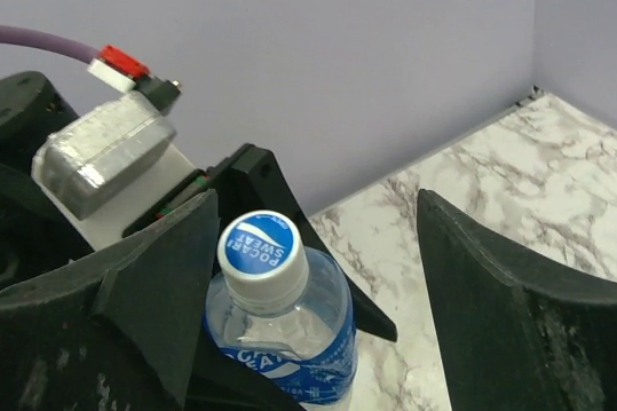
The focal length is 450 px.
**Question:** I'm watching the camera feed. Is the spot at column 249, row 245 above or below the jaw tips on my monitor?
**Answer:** below

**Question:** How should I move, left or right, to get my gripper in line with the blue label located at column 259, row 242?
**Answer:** left

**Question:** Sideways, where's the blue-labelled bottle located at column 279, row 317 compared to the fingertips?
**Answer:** 0.6 inches to the left

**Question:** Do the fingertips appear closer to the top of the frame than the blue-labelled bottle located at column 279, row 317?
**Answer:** yes

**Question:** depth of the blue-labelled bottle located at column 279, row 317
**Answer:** 6.9 inches

